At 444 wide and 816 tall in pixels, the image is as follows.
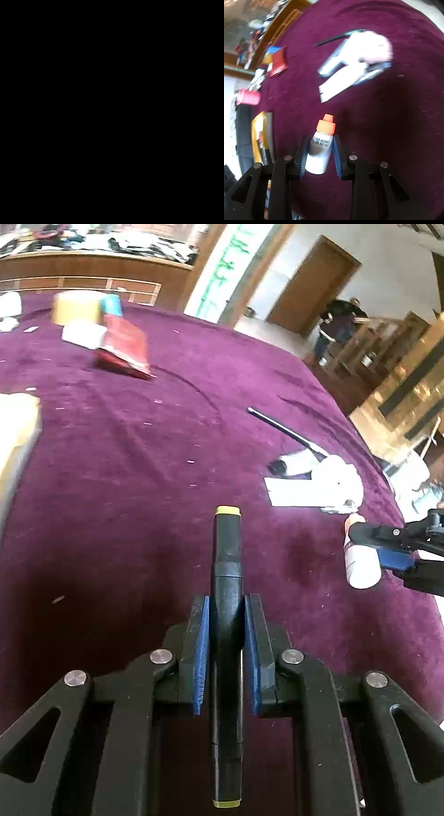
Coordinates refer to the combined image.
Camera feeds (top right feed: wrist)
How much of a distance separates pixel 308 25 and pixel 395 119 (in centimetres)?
41.3

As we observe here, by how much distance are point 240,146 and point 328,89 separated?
4.772 ft

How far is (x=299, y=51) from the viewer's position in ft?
0.974

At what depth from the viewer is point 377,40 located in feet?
0.385

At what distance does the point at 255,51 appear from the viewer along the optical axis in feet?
2.720

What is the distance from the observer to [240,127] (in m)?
0.965

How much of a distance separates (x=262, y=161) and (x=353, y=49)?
54.3cm

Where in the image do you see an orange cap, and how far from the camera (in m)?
(326, 126), 0.117 m

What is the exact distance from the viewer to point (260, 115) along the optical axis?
1.081ft

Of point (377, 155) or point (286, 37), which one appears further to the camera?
point (286, 37)

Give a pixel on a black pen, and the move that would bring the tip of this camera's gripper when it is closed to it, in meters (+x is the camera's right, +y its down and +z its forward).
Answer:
(338, 37), offset (0.033, -0.203, 0.069)

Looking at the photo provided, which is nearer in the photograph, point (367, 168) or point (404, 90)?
point (367, 168)

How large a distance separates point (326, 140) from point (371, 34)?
0.164m

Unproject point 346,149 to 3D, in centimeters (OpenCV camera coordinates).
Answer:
(1.2, 3.8, 9.6)

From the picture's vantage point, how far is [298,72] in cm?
27.4

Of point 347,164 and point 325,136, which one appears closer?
point 347,164

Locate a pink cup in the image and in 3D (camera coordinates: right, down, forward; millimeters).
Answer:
(248,97), at (-464, -72, 425)

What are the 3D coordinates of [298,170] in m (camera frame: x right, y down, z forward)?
(-0.025, 0.046, 0.065)

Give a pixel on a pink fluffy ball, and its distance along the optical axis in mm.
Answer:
(377, 49), 117 mm

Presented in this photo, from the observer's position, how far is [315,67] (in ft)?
0.768

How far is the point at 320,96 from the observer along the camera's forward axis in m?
0.211
